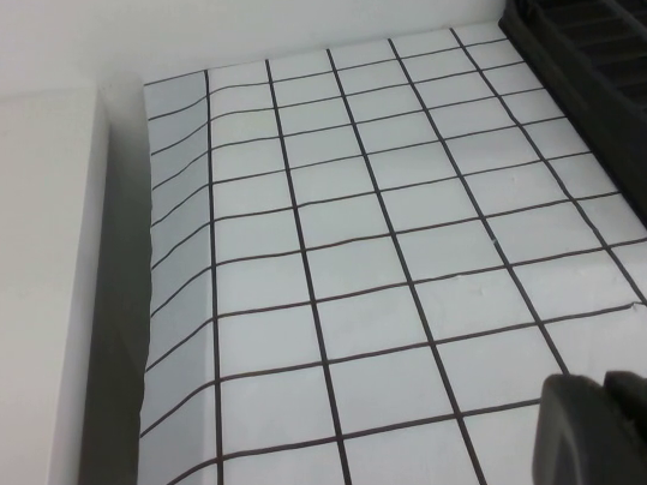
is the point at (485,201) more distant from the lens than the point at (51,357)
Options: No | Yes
Yes
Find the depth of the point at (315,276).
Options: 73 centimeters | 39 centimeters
39 centimeters
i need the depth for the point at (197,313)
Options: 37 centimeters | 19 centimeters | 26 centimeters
37 centimeters
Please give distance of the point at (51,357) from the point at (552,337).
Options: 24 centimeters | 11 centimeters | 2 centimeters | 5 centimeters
24 centimeters
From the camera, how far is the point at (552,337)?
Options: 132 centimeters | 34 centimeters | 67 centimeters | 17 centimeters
34 centimeters
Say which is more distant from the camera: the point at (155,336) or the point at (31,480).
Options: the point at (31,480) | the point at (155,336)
the point at (155,336)
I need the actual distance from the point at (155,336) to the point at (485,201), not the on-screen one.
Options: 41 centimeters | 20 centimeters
20 centimeters
